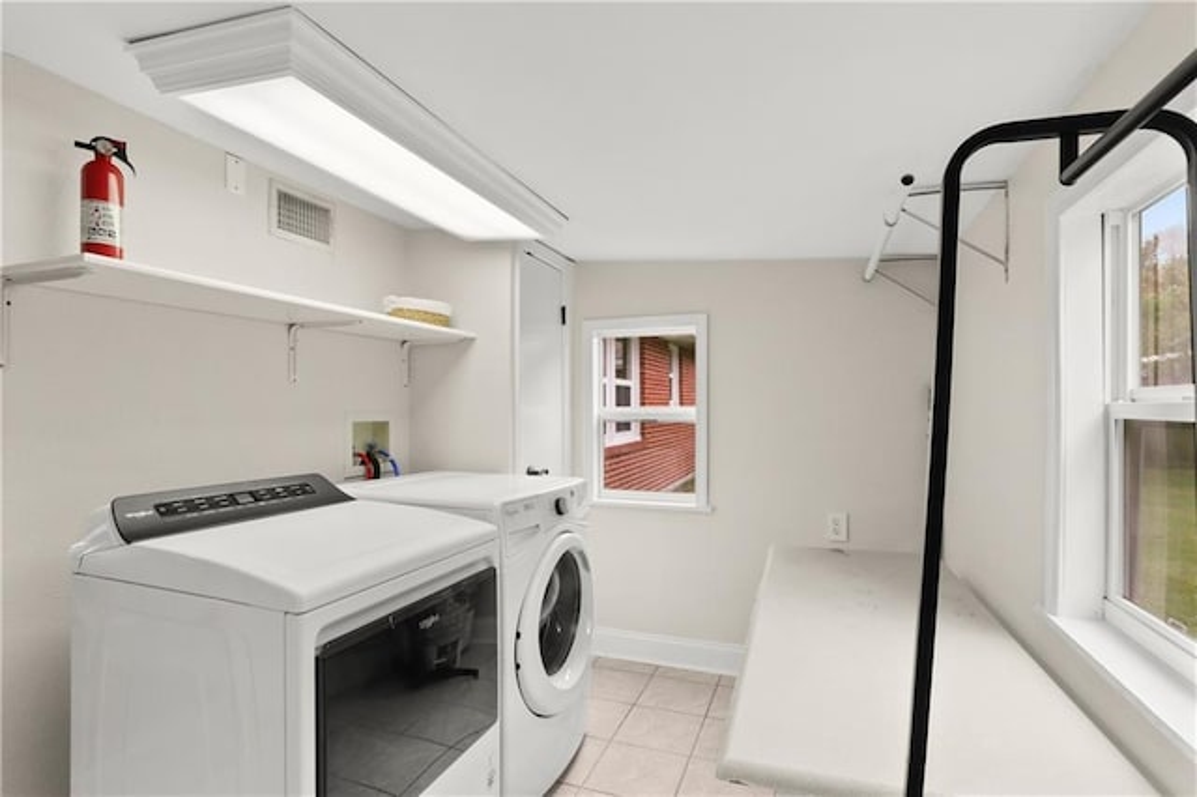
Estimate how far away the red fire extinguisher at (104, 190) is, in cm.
143.8
